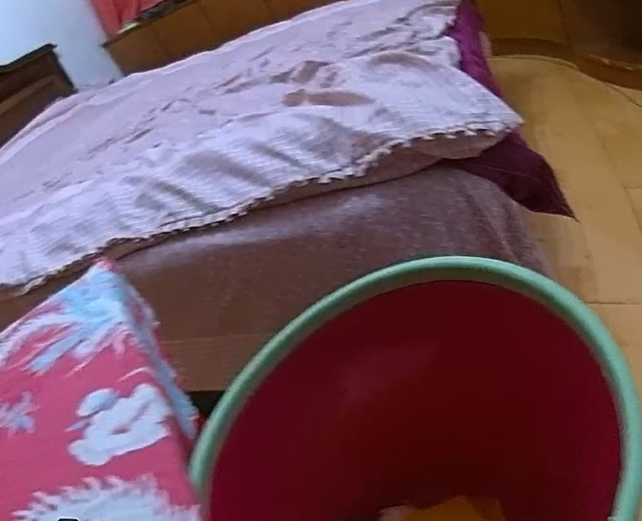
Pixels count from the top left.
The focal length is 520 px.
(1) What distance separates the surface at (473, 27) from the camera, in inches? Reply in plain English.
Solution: Close to 61.5 inches.
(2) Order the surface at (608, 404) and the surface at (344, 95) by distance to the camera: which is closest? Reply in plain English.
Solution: Looks like the surface at (608, 404).
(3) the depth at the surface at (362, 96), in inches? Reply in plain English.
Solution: Maybe 26.6 inches.
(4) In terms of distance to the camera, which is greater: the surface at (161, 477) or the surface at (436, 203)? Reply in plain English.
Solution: the surface at (436, 203)
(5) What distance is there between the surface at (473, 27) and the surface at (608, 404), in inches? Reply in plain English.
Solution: 64.2 inches
